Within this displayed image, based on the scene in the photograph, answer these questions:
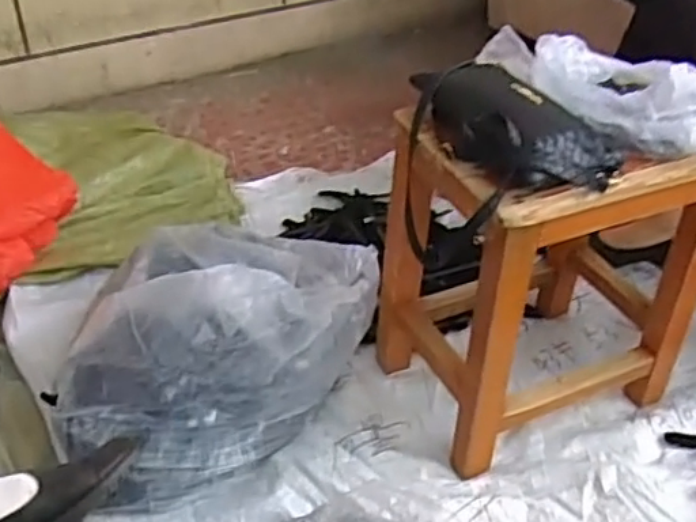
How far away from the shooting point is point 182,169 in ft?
4.46

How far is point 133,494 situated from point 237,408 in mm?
143

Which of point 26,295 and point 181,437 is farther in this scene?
point 26,295

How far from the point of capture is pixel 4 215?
1.10m

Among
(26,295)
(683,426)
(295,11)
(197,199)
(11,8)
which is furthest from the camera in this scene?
(295,11)

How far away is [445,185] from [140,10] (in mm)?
1046

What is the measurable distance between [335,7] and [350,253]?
91.9cm

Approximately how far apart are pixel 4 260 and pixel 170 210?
284mm

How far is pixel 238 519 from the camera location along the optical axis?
84.3cm

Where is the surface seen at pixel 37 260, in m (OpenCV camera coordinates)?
(-0.444, -0.001, 1.098)

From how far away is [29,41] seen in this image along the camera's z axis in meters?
1.49

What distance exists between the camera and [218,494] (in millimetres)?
882

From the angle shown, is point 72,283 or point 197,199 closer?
point 72,283

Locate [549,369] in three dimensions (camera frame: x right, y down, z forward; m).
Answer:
(0.275, 0.147, 1.058)

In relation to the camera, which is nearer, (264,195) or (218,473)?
(218,473)

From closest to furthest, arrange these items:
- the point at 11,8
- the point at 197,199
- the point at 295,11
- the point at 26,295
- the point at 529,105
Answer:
the point at 529,105 → the point at 26,295 → the point at 197,199 → the point at 11,8 → the point at 295,11

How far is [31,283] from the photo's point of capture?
1.14 metres

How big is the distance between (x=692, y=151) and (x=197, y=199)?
78.2 centimetres

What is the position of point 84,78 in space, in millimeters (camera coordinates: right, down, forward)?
(-537, -373, 1570)

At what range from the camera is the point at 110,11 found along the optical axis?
1.55m

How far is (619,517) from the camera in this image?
868mm

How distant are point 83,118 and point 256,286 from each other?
91.6 cm

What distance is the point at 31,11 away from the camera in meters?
1.47
